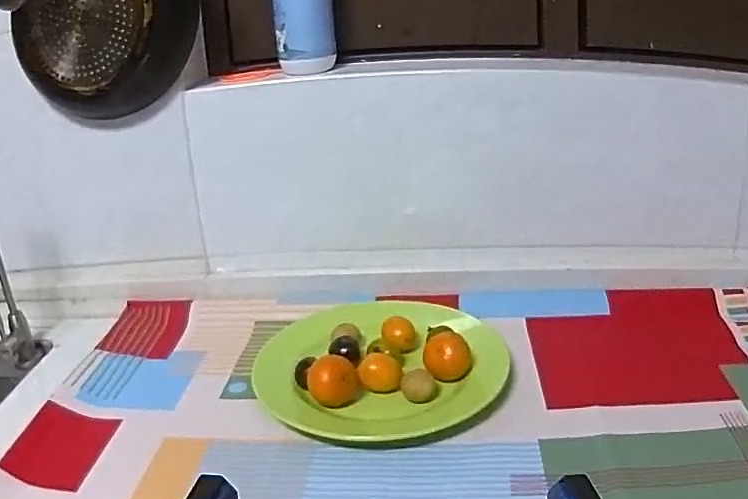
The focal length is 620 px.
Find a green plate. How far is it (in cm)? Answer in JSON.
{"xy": [380, 419], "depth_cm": 46.9}
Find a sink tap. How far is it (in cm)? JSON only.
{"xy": [19, 342], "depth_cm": 60.3}
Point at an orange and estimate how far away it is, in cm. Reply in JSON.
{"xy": [446, 356], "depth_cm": 50.2}
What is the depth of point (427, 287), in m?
0.64
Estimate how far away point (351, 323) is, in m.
0.57
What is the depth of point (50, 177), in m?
0.62
